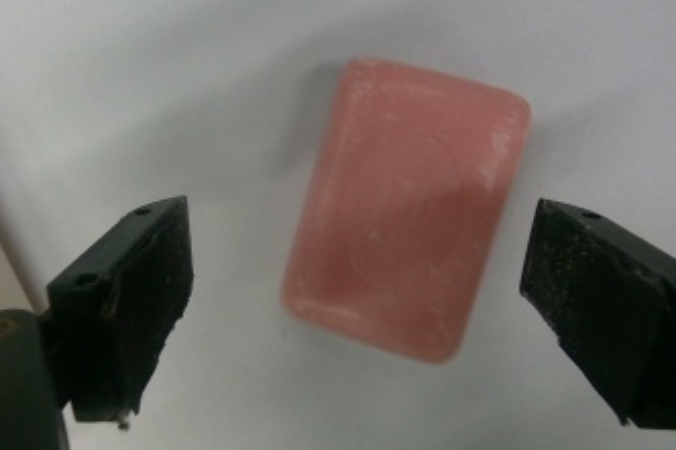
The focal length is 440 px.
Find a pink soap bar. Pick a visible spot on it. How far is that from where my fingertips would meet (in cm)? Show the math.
Where the fingertips would meet: pixel (347, 231), depth ~ 11.2 cm
Pink soap bar: pixel (426, 139), depth ~ 11.7 cm
Ahead = object depth - fingertip depth = 11.7 - 11.2 = 0.5 cm
Right of the fingertips ~ 2.1 cm
Down from the fingertips ~ -2.4 cm
Straight-line distance = sqrt(ahead**2 + right**2 + down**2) = sqrt(0.5**2 + 2.1**2 + (-2.4)**2) = 3.2 cm
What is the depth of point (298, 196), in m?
0.151
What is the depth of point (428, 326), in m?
0.121
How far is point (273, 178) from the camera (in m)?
0.151
